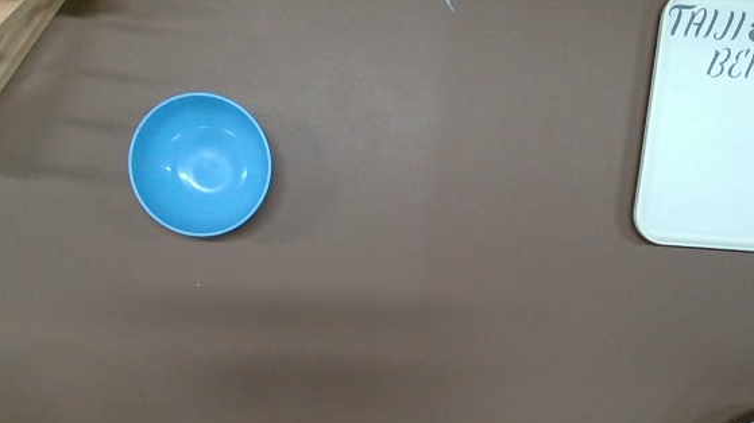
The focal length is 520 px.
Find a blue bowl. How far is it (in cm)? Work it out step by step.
Location: (198, 166)
Edges: (128, 165), (273, 165)
Size in pixels = 273 − 128 = 145 px
Real size ≈ 13.7 cm
Depth = focal length × real size ÷ size in pixels = 520 × 13.7 ÷ 145 = 49.1 cm
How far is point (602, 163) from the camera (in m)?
0.55
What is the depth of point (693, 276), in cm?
56.8
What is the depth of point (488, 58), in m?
0.54
